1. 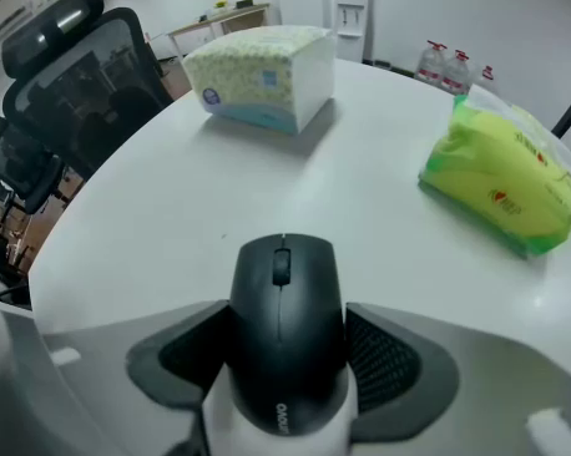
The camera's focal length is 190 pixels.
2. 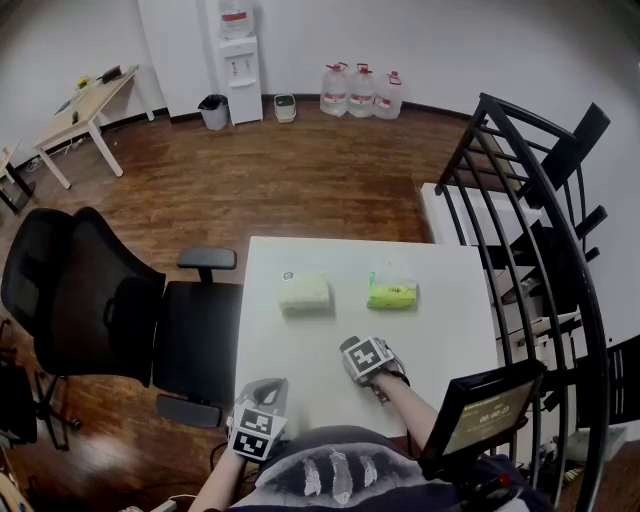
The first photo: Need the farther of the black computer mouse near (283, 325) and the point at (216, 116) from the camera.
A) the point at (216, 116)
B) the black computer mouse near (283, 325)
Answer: A)
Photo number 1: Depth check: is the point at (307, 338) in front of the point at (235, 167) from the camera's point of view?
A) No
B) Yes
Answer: B)
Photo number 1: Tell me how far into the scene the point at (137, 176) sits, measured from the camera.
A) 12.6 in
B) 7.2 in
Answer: B)
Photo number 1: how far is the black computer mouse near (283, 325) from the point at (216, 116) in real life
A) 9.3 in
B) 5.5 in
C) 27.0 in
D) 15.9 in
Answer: A)
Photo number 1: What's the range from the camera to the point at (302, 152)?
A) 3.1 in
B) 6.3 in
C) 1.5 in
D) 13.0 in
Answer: B)
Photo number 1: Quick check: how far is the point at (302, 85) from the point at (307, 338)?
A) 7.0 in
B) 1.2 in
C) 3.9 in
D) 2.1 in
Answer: A)
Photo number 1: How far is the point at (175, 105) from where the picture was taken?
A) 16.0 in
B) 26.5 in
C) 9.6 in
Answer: C)
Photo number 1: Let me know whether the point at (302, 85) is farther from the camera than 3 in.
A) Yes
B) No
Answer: A)
